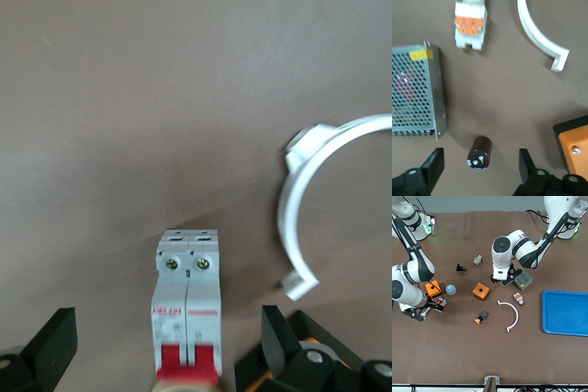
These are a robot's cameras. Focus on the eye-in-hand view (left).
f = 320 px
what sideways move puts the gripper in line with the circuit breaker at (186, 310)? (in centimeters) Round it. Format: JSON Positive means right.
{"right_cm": 1}
